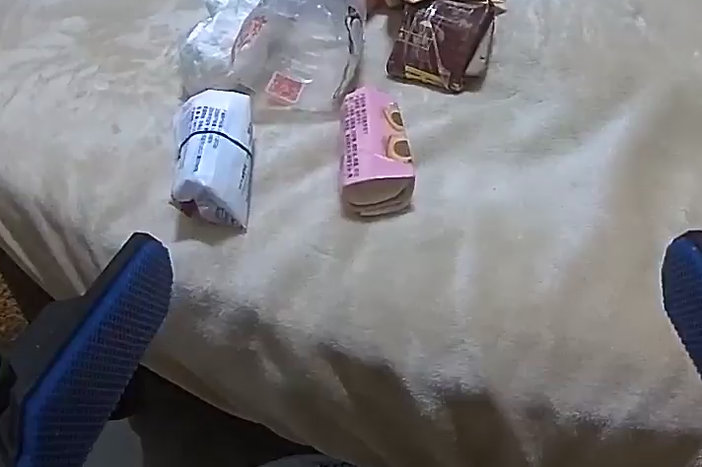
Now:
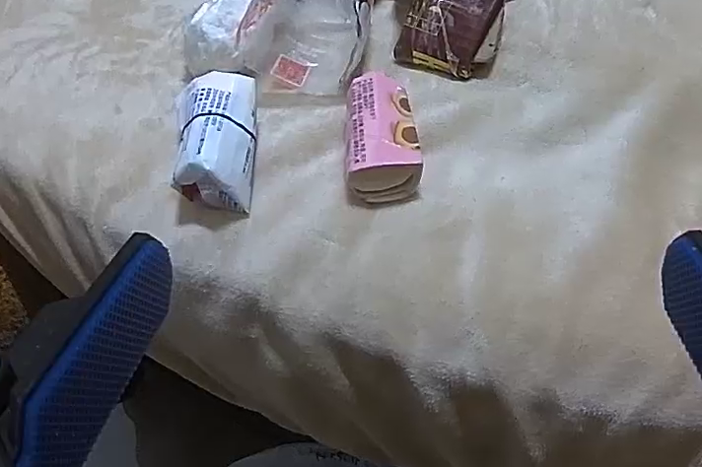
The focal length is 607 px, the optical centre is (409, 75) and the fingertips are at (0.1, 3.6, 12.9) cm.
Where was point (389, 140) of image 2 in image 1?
[382, 154]
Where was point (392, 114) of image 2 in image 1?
[385, 129]
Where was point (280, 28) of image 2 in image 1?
[274, 45]
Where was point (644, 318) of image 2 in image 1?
[634, 323]
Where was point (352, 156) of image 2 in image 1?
[345, 170]
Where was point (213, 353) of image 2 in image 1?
[213, 365]
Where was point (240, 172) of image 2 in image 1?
[236, 188]
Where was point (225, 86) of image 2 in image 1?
[221, 104]
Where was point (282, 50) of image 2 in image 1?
[277, 67]
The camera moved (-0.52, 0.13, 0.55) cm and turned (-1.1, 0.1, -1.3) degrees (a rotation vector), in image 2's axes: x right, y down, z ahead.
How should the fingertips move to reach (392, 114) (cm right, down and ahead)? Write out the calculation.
In image 1: (385, 129)
Lens distortion: small
Corrected for the turn = (385, 129) rotated by (1.1, -0.1, 1.3) degrees = (383, 117)
Disparity in x = 383 - 392 = -9 px, too small to triangulate
Depth ≈ 29.3 cm
Right of the camera = (x - centre x) · depth / focal length = (392 - 409) · 29.3 / 607 = -0.8 cm
Down from the camera = (y - centre y) · depth / focal length = (114 - 75) · 29.3 / 607 = 1.9 cm
From the fingertips = (right, down, depth) - fingertips = (-0.8, 1.9, 29.3) - (0.1, 3.6, 12.9) = (-0.9, -1.7, 16.4) cm
Would closing now pinch that exact spot? no
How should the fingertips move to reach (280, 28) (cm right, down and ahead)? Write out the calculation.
In image 1: (274, 45)
Lens distortion: small
Corrected for the turn = (274, 45) rotated by (1.1, -0.1, 1.3) degrees = (274, 30)
Disparity in x = 274 - 280 = -6 px, too small to triangulate
Depth ≈ 33.6 cm
Right of the camera ≈ -7.3 cm
Down from the camera ≈ -2.7 cm
From the fingertips = (right, down, depth) - fingertips = (-7.3, -2.7, 33.6) - (0.1, 3.6, 12.9) = (-7.4, -6.3, 20.7) cm
Would closing now pinch that exact spot? no
